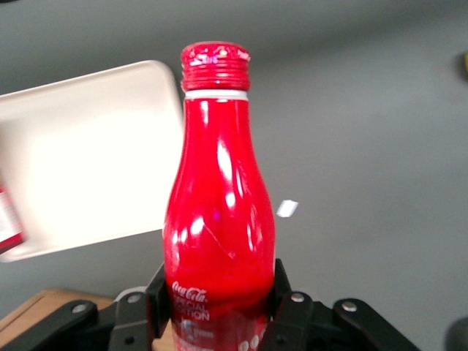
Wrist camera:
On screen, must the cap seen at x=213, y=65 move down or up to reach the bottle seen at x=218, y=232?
down
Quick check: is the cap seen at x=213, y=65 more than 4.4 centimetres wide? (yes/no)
No
